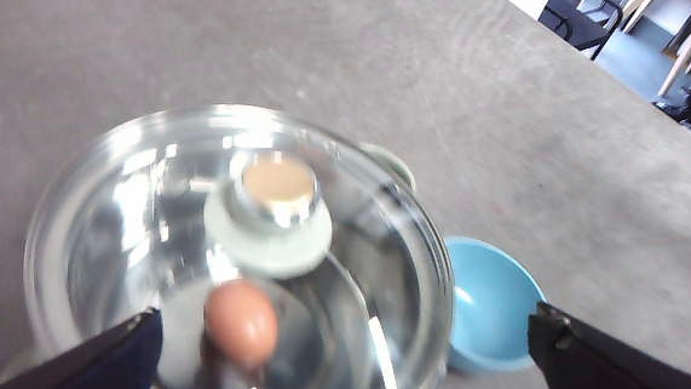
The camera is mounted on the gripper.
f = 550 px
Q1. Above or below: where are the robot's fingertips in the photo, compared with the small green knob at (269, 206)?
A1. below

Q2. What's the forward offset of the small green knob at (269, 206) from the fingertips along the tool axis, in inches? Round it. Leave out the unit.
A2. 6

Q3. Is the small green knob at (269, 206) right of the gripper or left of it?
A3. left

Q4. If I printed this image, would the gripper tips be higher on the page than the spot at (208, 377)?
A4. yes

